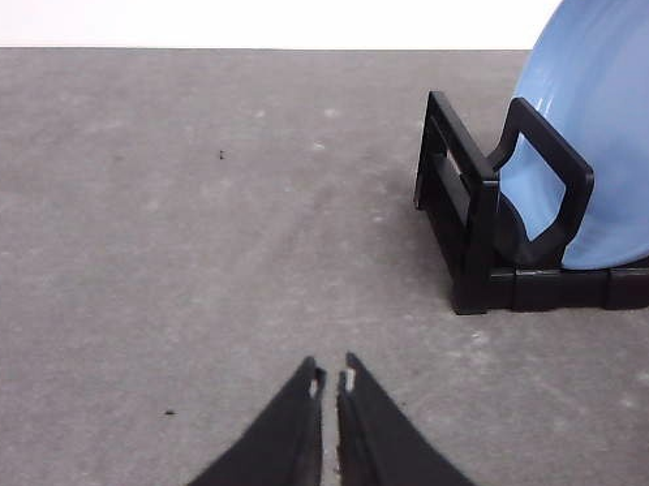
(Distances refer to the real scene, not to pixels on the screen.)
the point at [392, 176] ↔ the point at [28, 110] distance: 331 mm
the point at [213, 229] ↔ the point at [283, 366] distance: 127 mm
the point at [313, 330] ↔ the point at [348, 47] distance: 493 mm
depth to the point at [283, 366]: 278 mm
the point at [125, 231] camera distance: 370 mm
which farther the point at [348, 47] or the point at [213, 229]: the point at [348, 47]
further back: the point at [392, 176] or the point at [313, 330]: the point at [392, 176]
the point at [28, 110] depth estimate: 527 mm
